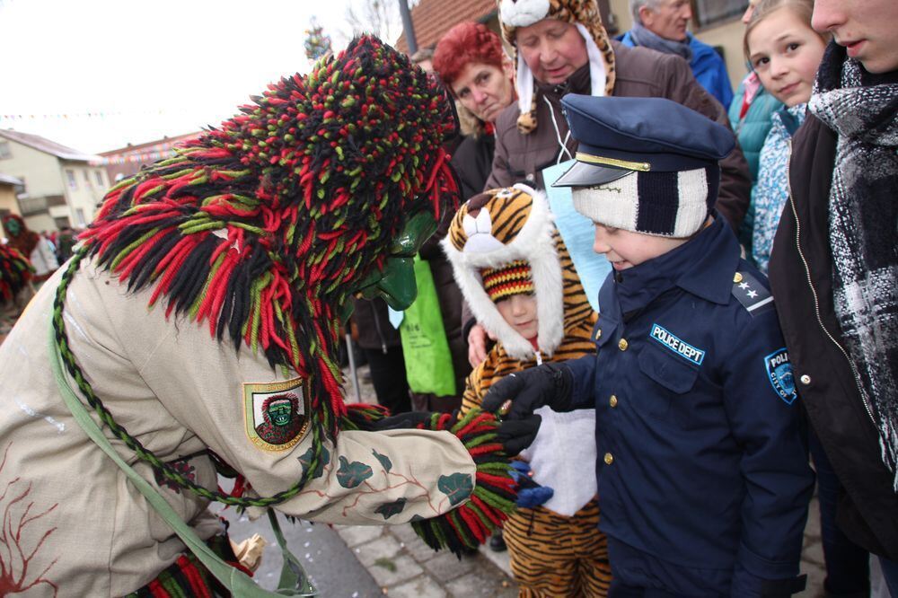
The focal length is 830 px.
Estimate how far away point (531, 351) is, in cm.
152.1
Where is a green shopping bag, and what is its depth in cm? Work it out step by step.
Location: (426, 339)
Edge pixels: (418, 257), (433, 393)
Span in pixels = sqrt((433 - 418)**2 + (393 - 257)**2) = 137 px
Actual span ~ 35.9 cm
Distance from the camera = focal length * actual span / span in pixels = 830 * 35.9 / 137 = 217.5 cm
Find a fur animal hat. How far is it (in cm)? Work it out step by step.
Location: (502, 247)
Edge pixels: (488, 191), (532, 355)
Span in pixels = sqrt((532 - 488)**2 + (355 - 191)**2) = 170 px
Actual span ~ 30.9 cm
Distance from the camera = focal length * actual span / span in pixels = 830 * 30.9 / 170 = 150.9 cm
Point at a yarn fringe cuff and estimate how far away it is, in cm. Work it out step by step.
Location: (485, 487)
Edge pixels: (460, 557), (483, 411)
Span in pixels = sqrt((483 - 460)**2 + (557 - 411)**2) = 148 px
Actual span ~ 20.5 cm
Distance from the camera = focal length * actual span / span in pixels = 830 * 20.5 / 148 = 115.0 cm
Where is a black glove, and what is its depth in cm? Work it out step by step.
Location: (532, 391)
Edge pixels: (483, 402), (573, 382)
Span in pixels = sqrt((573 - 483)**2 + (402 - 382)**2) = 92 px
Actual span ~ 14.7 cm
Distance from the camera = focal length * actual span / span in pixels = 830 * 14.7 / 92 = 132.6 cm
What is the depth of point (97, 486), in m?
1.020
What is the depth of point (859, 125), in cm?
103.5
